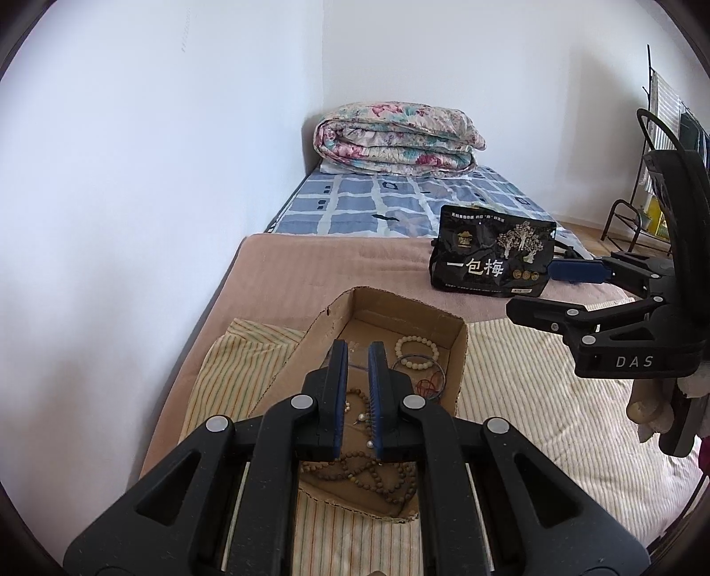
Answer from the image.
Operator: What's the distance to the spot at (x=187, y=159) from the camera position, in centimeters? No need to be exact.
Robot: approx. 34 cm
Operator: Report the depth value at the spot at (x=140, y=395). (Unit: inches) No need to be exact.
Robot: approx. 10 in
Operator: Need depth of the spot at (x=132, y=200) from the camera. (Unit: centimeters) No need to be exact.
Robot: approx. 24 cm
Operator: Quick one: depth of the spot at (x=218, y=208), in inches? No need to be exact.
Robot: approx. 18 in
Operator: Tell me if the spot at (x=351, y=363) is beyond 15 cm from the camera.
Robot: yes
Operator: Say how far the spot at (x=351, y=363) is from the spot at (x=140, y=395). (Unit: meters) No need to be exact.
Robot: approx. 0.29 m
